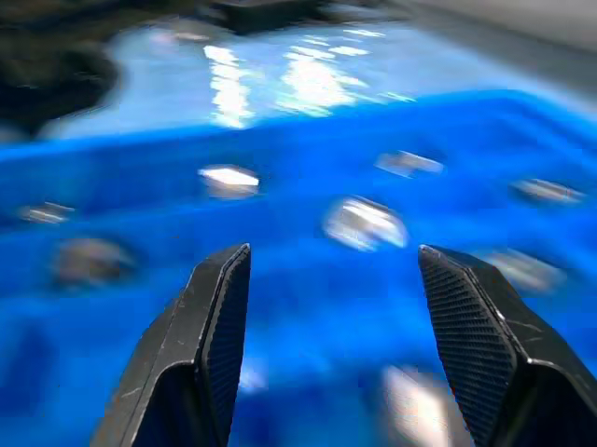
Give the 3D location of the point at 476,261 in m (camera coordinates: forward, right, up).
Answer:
(0.084, 0.042, -0.009)

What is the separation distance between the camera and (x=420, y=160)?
0.22 meters

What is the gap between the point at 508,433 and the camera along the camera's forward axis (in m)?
0.06

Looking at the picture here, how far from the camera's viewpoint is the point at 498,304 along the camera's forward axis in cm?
7.0

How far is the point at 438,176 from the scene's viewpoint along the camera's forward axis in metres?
0.20

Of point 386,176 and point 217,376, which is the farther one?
point 386,176

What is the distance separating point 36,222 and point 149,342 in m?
0.16

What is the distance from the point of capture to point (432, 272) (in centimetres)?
9.7

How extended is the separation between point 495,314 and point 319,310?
3.22 inches

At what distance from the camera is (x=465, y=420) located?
3.02 inches

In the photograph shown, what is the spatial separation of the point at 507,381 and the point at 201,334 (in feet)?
0.17

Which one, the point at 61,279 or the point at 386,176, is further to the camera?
the point at 386,176

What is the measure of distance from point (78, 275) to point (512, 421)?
16.5cm

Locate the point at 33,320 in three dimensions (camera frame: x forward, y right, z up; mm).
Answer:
(145, -104, -39)

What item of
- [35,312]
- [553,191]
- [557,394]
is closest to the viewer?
[557,394]

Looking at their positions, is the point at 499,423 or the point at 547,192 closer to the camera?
the point at 499,423

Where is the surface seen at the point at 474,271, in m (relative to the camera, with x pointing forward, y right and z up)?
(0.079, 0.039, -0.010)

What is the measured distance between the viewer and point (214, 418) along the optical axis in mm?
66

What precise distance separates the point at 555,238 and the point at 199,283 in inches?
6.28

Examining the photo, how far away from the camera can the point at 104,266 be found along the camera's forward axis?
0.16 m

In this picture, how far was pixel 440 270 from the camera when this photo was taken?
0.09 metres

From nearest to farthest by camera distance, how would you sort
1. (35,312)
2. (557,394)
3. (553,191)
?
1. (557,394)
2. (35,312)
3. (553,191)

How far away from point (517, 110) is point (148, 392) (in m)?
0.24
